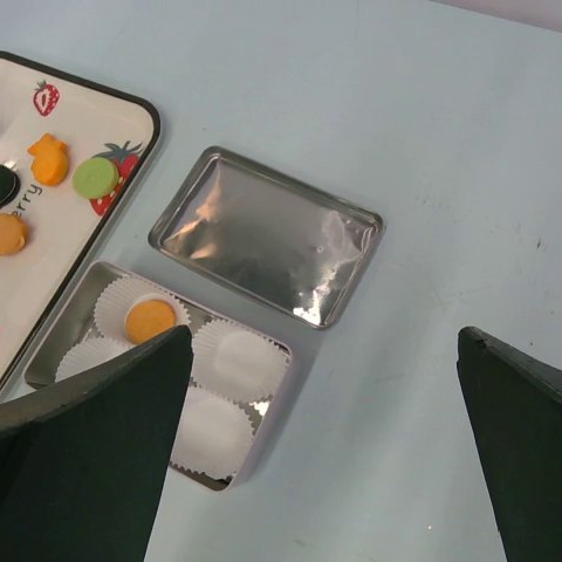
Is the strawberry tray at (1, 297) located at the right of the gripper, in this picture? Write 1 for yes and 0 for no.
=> 0
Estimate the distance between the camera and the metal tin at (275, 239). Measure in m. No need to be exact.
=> 0.42
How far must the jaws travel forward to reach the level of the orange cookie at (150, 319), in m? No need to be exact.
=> 0.14
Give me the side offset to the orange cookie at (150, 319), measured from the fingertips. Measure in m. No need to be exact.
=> 0.15 left
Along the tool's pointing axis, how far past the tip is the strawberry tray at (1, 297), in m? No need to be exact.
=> 0.18
